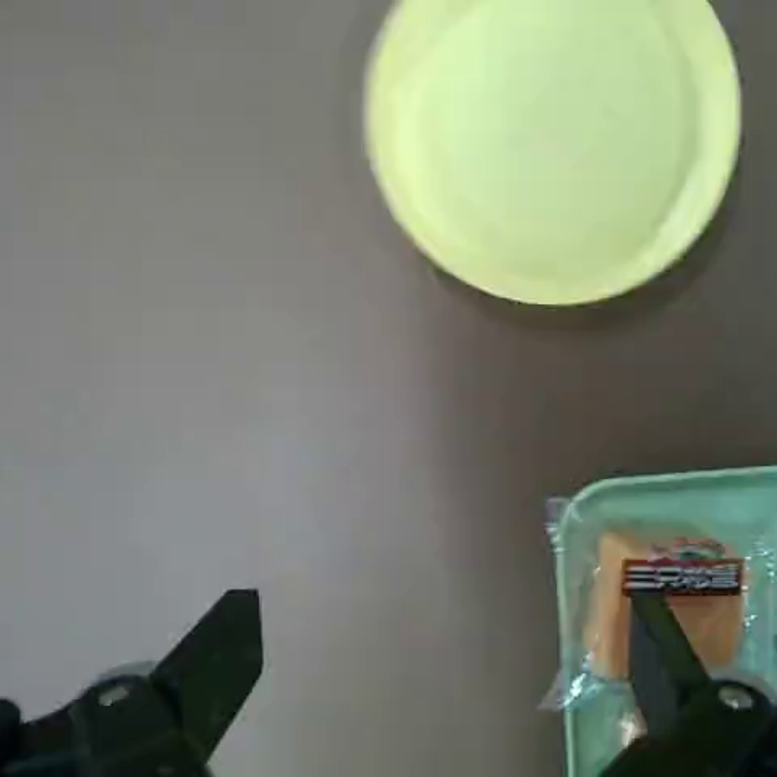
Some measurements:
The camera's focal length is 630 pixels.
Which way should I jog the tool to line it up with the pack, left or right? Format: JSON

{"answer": "right"}

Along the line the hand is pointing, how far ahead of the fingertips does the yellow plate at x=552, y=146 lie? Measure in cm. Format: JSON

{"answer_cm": 19.5}

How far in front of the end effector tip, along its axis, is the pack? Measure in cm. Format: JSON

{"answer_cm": 15.1}

